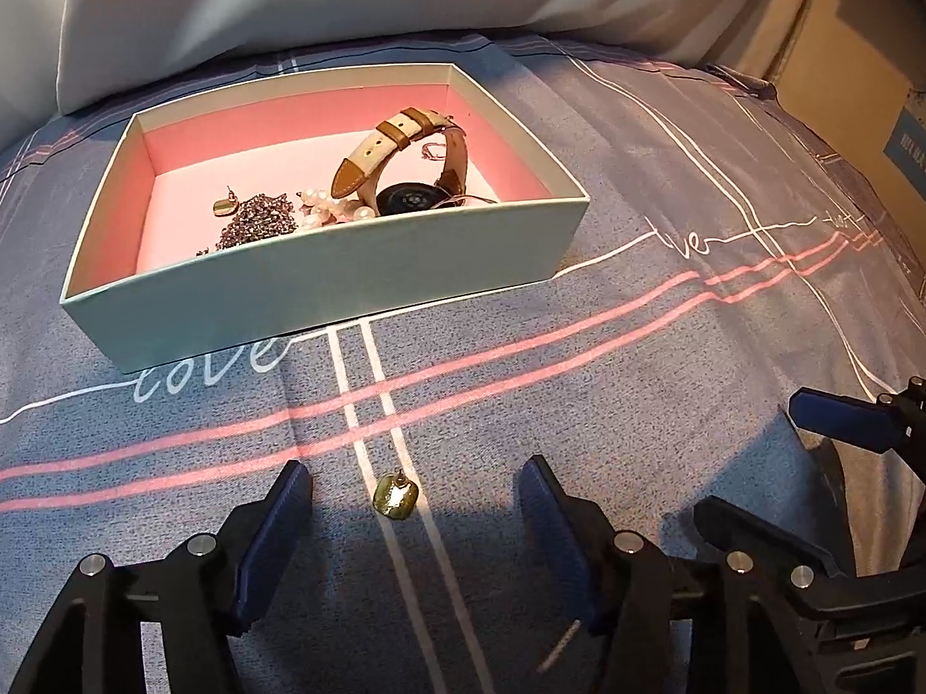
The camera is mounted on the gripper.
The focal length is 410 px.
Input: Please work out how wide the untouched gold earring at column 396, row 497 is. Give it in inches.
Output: 0.6 in
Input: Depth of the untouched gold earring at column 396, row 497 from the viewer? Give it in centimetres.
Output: 12.7 cm
